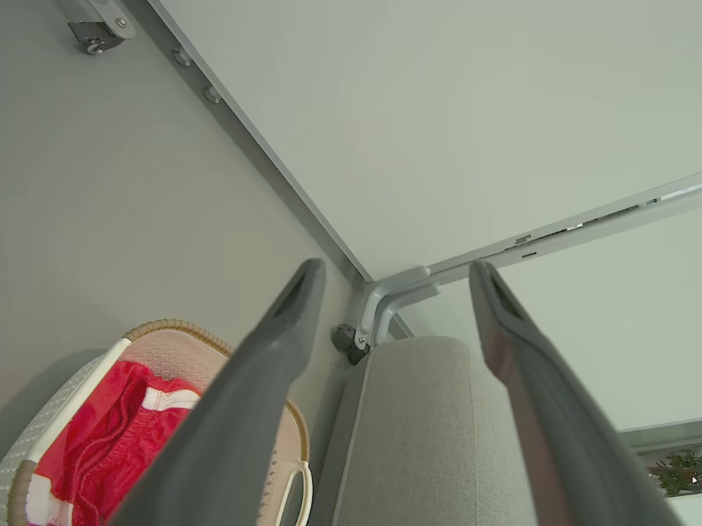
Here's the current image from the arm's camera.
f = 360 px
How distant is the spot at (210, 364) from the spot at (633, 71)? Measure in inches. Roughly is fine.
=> Taking depth into account, the spot at (633, 71) and the spot at (210, 364) are 31 inches apart.
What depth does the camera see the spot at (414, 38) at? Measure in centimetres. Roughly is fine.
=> The spot at (414, 38) is at a depth of 58 centimetres.
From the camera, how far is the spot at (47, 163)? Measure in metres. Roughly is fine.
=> The camera is separated from the spot at (47, 163) by 0.50 metres.
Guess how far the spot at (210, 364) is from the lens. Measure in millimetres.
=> The distance between the lens and the spot at (210, 364) is 471 millimetres.
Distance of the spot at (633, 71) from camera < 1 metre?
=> yes
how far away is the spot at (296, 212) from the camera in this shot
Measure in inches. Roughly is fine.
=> The z-distance from the camera to the spot at (296, 212) is 36 inches.
